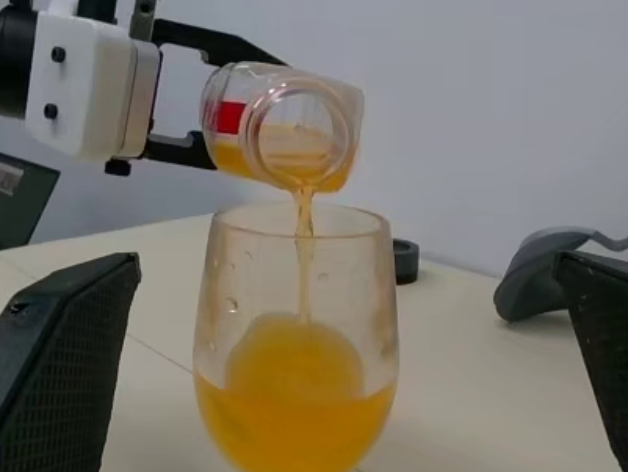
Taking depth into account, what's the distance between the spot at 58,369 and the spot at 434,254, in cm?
Looks like 66.5 cm.

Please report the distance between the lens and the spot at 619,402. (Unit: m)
About 0.085 m from the camera.

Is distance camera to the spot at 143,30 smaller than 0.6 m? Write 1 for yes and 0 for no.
1

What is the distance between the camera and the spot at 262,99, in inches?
Its depth is about 8.3 in.

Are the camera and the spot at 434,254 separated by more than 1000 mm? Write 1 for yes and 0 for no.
0

